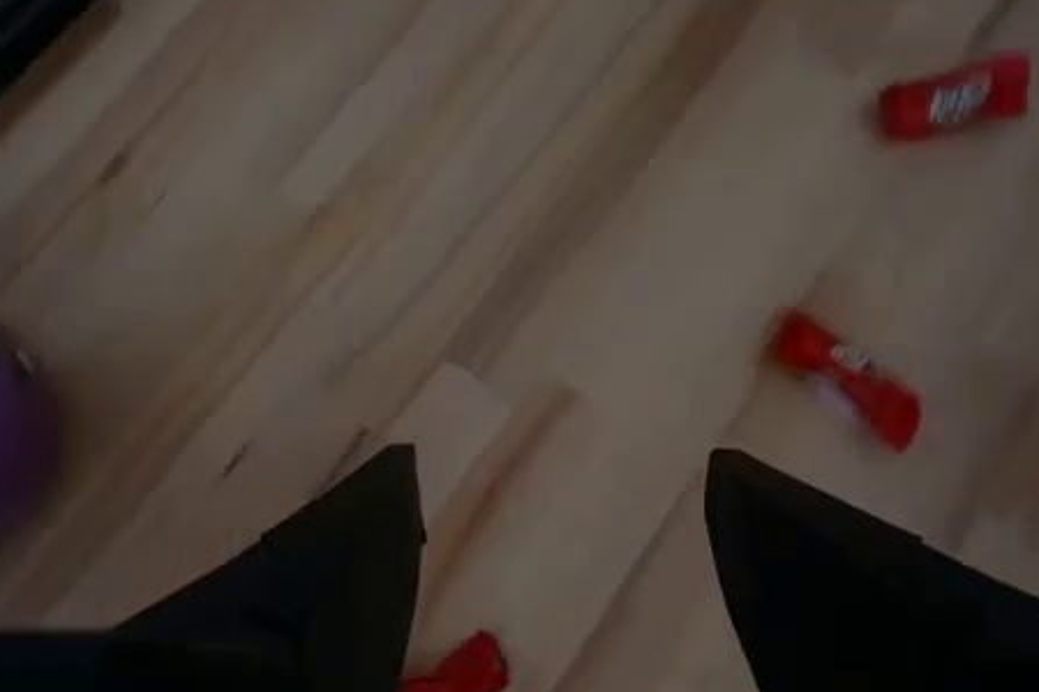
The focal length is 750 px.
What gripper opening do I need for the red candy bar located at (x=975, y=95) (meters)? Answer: 0.030 meters
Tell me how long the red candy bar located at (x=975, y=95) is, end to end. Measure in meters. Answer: 0.078 meters
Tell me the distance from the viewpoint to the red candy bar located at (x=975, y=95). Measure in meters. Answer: 0.405 meters
